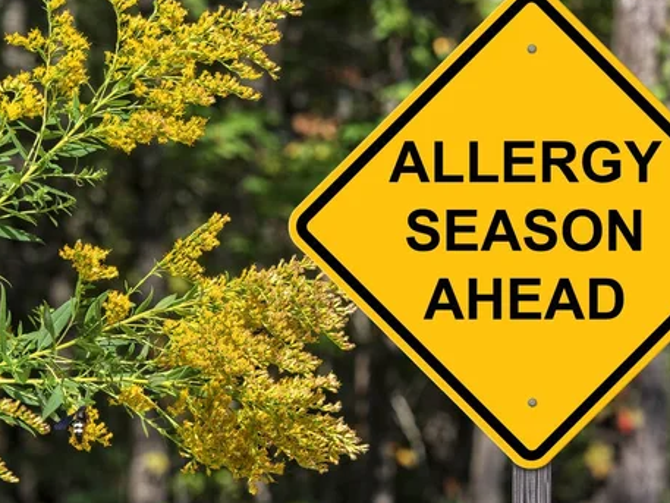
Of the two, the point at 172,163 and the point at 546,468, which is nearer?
the point at 546,468

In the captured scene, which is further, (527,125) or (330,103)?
(330,103)

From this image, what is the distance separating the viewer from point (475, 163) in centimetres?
404

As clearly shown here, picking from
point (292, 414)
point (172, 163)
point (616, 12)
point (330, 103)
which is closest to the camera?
point (292, 414)

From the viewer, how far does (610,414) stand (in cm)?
1266

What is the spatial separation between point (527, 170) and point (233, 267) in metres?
20.6

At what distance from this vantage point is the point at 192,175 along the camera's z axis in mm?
21785

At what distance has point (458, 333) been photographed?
406cm

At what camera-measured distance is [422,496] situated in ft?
116

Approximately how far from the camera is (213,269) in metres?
24.4

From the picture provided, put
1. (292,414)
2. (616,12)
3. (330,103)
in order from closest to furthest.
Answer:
(292,414)
(616,12)
(330,103)

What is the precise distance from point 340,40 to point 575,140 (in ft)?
69.6

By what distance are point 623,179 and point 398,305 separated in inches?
25.8

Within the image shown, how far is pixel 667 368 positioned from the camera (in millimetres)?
12919

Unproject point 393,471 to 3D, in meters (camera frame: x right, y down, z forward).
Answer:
(1.06, 3.98, 29.20)

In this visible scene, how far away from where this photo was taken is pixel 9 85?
160 inches

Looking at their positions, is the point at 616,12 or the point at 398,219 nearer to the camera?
the point at 398,219

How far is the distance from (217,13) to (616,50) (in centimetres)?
901

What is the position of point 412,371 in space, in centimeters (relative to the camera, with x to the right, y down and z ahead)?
(135, 210, 2811)

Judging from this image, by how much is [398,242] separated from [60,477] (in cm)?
2362

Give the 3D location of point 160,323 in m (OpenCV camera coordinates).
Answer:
(-0.46, 0.19, 4.26)

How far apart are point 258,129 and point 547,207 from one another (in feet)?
50.5

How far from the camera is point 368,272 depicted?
414cm
